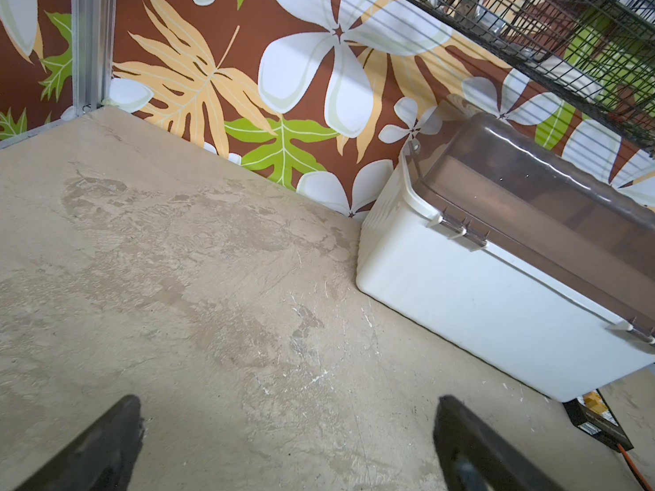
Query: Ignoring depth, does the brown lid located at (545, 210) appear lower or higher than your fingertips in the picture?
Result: higher
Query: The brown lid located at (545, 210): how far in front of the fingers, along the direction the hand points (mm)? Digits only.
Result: 200
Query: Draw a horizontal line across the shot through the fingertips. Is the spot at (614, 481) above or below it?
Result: below
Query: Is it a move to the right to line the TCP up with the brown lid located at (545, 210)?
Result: yes
